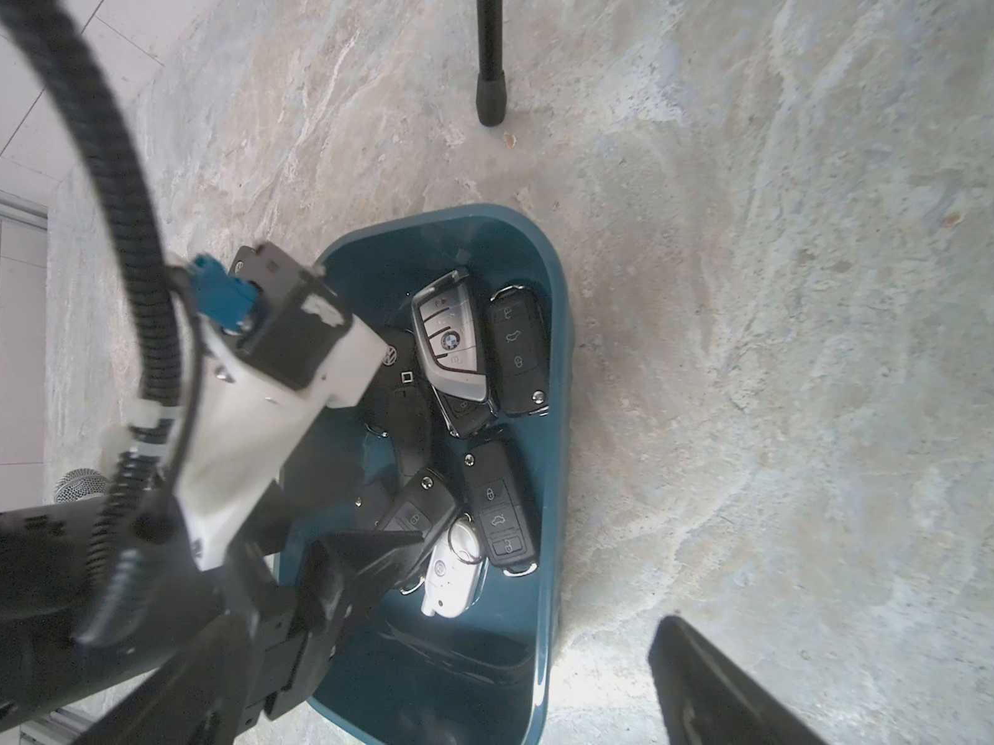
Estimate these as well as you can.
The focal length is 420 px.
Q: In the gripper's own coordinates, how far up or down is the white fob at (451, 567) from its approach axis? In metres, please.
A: 0.109 down
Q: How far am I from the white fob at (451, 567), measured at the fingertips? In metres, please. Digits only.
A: 0.160
